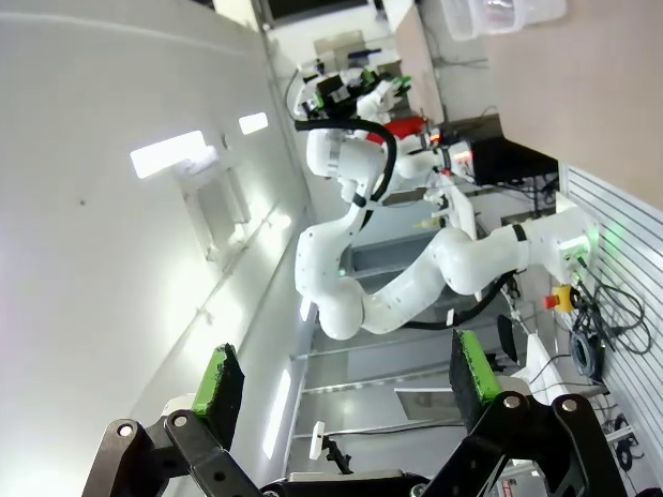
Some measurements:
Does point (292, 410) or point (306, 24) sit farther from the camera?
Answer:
Point (306, 24) is farther.
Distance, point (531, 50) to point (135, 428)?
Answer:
I'd say 0.82 m.
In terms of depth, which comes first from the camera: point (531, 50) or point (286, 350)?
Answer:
That would be point (531, 50).
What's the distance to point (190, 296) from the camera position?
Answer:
The depth is 2.88 m.
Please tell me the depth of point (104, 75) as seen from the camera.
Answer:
Roughly 2.30 m.
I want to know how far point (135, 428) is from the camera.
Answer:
0.09 m, roughly.
